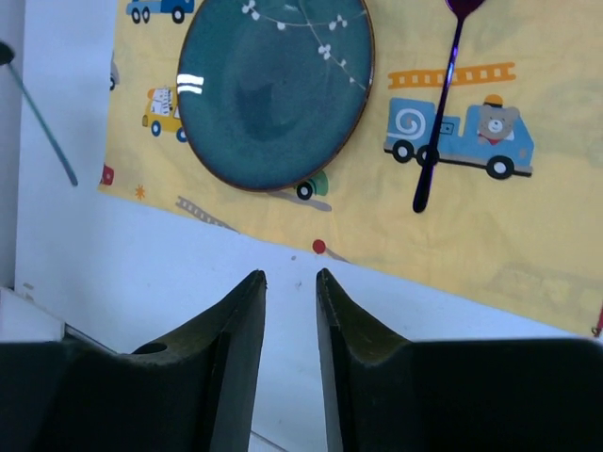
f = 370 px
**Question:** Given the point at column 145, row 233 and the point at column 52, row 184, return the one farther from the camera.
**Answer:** The point at column 52, row 184.

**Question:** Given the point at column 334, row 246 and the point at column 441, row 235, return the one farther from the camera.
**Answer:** The point at column 334, row 246.

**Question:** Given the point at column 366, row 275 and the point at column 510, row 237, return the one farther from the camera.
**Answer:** The point at column 366, row 275.

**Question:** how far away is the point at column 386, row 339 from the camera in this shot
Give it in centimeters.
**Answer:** Approx. 7.8 centimetres.

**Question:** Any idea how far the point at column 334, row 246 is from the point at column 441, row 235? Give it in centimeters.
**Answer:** Approx. 9.5 centimetres.

